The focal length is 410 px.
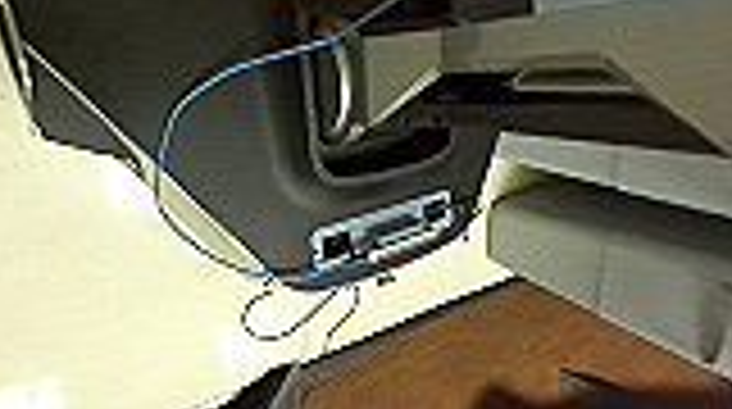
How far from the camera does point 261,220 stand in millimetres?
442

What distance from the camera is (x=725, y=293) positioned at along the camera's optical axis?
2.556ft

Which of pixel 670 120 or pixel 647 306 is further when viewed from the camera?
pixel 647 306

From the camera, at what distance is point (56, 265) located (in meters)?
0.66

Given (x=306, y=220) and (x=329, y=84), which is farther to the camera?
(x=306, y=220)

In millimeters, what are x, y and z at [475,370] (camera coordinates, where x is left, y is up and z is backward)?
(-362, -552, -1376)

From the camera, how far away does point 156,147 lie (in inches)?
14.91

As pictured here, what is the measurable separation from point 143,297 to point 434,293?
2.391 ft

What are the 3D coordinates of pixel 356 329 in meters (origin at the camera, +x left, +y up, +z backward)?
(0.023, -0.309, -1.016)

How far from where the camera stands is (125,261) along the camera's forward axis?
709mm

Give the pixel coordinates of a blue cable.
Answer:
(175, 115)

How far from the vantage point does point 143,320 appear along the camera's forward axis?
0.75 metres

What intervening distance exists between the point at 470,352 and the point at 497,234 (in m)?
0.42

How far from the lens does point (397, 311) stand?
3.560ft

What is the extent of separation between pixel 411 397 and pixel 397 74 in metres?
1.12

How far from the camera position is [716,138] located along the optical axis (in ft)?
0.54

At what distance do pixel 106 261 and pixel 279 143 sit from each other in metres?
0.47

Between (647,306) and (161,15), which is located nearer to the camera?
(161,15)
